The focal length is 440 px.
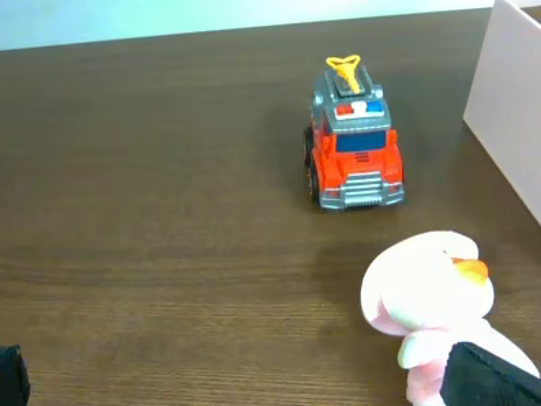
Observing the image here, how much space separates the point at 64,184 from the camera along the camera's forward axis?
14.65 inches

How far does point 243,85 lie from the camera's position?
1.557 feet

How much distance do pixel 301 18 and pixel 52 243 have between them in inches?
16.91

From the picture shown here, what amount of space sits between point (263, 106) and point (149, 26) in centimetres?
26.8

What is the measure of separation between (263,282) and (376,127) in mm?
122

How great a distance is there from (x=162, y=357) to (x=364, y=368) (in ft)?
0.365

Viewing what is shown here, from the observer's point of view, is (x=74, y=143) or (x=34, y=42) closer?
(x=74, y=143)

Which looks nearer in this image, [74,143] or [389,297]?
[389,297]

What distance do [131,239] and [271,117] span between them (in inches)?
7.12

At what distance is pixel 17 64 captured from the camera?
576 millimetres

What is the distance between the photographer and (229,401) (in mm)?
227

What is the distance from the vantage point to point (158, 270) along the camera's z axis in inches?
11.60

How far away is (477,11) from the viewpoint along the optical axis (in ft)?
1.835

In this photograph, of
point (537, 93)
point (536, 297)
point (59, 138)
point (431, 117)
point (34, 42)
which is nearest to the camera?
point (536, 297)

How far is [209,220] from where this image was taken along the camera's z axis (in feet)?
1.074

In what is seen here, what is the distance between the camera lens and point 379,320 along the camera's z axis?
23.5 centimetres

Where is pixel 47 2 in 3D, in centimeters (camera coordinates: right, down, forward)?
(-30.2, -27.2, 57.9)

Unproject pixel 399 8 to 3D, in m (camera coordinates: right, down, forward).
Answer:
(0.162, -0.245, 0.573)

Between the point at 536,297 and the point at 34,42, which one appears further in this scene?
the point at 34,42

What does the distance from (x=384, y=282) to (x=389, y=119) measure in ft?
0.366

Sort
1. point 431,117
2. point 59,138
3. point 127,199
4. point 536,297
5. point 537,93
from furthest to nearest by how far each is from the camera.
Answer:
point 59,138 → point 431,117 → point 127,199 → point 537,93 → point 536,297

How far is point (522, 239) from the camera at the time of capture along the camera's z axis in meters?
0.292

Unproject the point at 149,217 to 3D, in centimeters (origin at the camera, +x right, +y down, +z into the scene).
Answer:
(-9.3, 1.1, 33.3)
